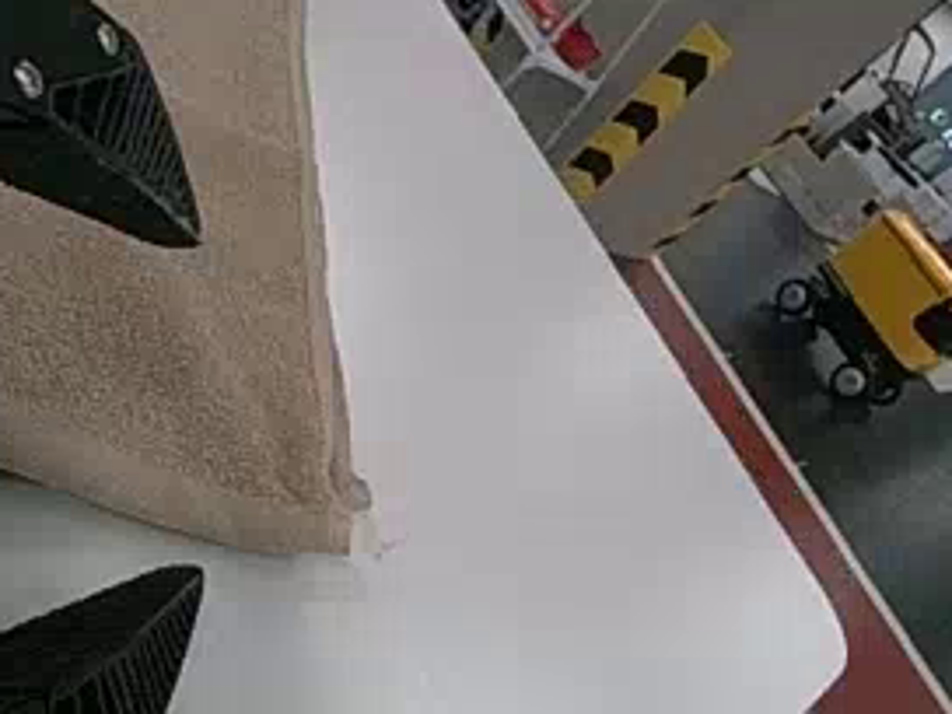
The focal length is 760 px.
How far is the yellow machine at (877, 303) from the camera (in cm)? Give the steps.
Real span ≈ 71.7 cm
Opposite edges: (840, 248), (922, 371)
Span in pixels = √((922 - 840)² + (371 - 248)²) = 148 px
Depth = focal length · real span / span in pixels = 760 · 71.7 / 148 = 368.2 cm
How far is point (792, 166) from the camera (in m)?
6.312
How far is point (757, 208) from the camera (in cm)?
531.7
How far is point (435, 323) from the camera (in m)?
0.372
